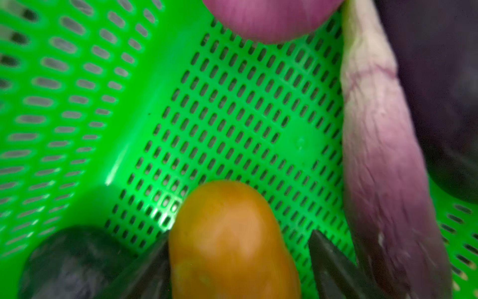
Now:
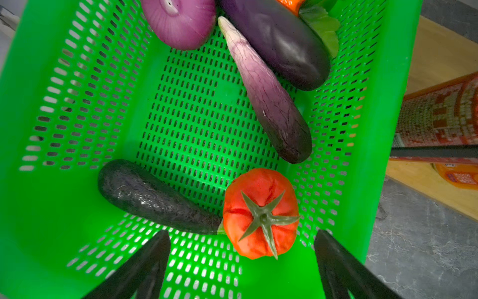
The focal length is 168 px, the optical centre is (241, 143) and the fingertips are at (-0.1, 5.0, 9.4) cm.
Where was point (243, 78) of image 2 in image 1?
[352, 142]
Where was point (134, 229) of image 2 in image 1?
out of view
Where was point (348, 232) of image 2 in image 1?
out of view
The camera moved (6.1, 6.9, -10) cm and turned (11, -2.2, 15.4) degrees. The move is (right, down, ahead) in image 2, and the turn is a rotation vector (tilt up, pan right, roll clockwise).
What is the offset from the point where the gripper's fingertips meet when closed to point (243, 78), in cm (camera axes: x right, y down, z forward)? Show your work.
In image 1: (352, 142)
Lens distortion: small
Corrected for the turn = (352, 142) rotated by (-11, 2.2, -15.4) degrees = (361, 143)
Disparity in x = 361 - 243 = 118 px
Pixels from centre = 361 - 241 = 120 px
Depth = (focal length · move right - pixels from centre · move ahead) / disparity = (168 · 6.1 - 120 · (-10)) / 118 = (1024.8 - (-1200)) / 118 = 2224.8 / 118 = 18.9 cm
Right of the camera ≈ 0.2 cm
Down from the camera ≈ -6.8 cm
Offset = (right, down, depth) - fingertips = (0.2, -6.8, 18.9) - (-0.1, 5.0, 9.4) = (0.3, -11.8, 9.5) cm
Would closing now pinch that exact spot? no
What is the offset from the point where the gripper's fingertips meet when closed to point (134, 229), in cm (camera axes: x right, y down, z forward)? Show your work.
In image 1: out of view, so can't triangulate
Depth ≈ 16.5 cm
Right of the camera ≈ -10.5 cm
Down from the camera ≈ 7.9 cm
Offset = (right, down, depth) - fingertips = (-10.5, 7.9, 16.5) - (-0.1, 5.0, 9.4) = (-10.4, 2.9, 7.1) cm
Would closing now pinch that exact spot? no
